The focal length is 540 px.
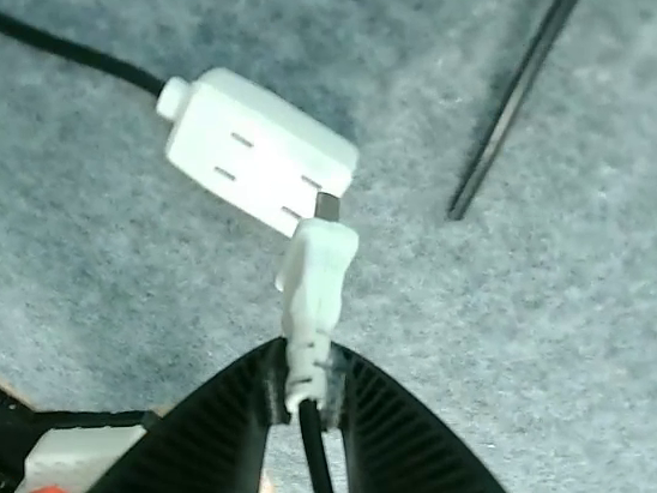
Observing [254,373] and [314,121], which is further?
[314,121]

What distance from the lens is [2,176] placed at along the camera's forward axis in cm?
18.7

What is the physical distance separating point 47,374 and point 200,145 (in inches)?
5.84

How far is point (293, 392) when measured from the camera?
0.371 feet

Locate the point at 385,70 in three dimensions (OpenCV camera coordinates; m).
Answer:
(0.016, -0.049, 0.150)

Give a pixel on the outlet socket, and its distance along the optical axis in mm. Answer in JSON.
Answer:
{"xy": [253, 158], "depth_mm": 149}

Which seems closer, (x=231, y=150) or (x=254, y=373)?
(x=254, y=373)

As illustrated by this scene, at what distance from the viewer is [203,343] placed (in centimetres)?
21.4

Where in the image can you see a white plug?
[315,274]

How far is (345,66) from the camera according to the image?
0.151 metres

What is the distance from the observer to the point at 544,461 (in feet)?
0.734

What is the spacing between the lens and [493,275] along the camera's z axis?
0.178 m

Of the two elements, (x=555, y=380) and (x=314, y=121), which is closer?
(x=314, y=121)

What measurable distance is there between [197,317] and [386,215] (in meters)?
0.085

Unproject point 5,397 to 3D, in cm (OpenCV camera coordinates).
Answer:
(-14.6, 6.9, 24.9)

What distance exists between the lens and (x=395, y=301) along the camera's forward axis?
0.190 metres

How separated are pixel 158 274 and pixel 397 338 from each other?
0.091m

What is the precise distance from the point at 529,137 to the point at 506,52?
2.5 cm

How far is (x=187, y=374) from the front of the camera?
0.225m
